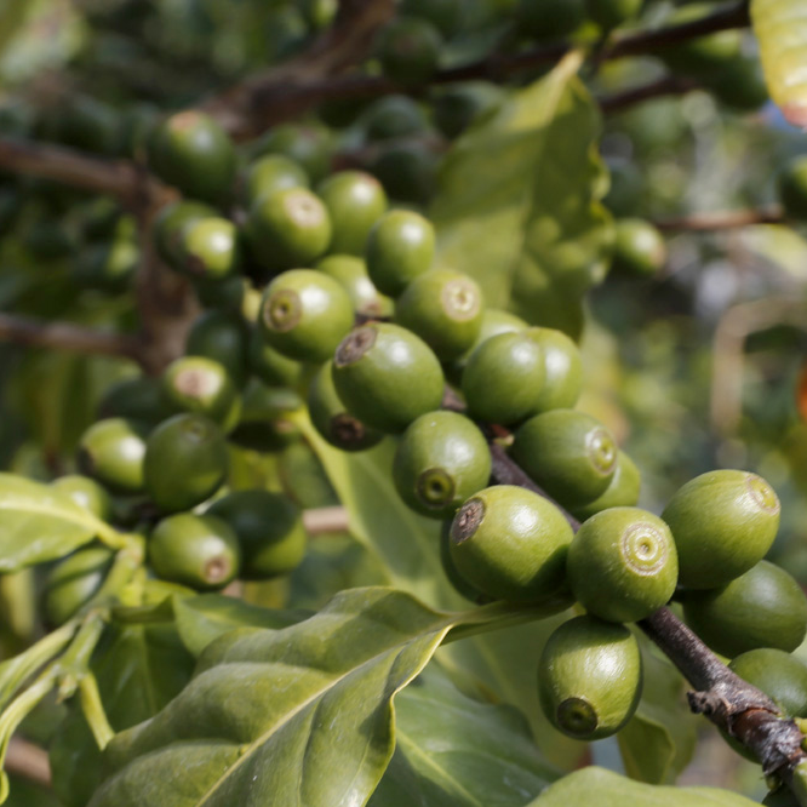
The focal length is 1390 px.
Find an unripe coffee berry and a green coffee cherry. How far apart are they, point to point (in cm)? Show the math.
Unripe coffee berry: pixel (721, 525), depth ≈ 14.1 cm
Green coffee cherry: pixel (750, 612), depth ≈ 14.3 cm
Difference in the image plane ≈ 1.0 cm
Depth difference = 14.3 - 14.1 = 0.2 cm
Total distance = √(difference in the image plane² + depth difference²) = √(1.0² + 0.2²) = 1.0 cm
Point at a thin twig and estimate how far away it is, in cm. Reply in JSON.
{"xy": [5, 154], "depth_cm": 24.5}
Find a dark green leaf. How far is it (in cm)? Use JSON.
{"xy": [528, 201], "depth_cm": 21.3}
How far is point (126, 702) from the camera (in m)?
0.168
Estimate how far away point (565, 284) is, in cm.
21.0
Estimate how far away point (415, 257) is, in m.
0.177
